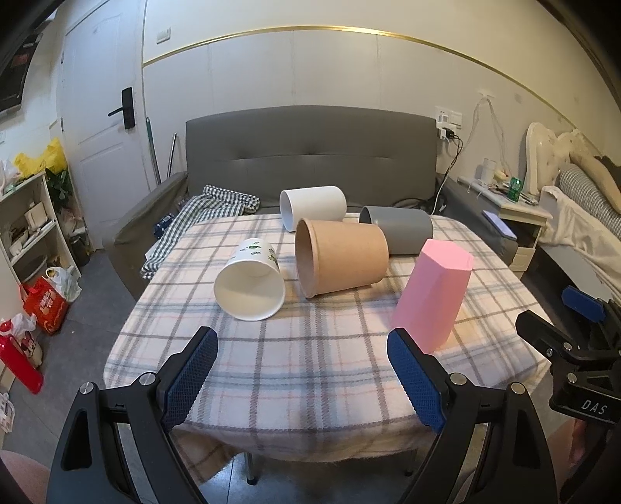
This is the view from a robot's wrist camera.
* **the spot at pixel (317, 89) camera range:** 84.4 cm
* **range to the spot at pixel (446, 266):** 15.7 cm
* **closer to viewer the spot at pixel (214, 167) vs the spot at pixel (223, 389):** the spot at pixel (223, 389)
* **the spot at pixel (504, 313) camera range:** 22.3 cm
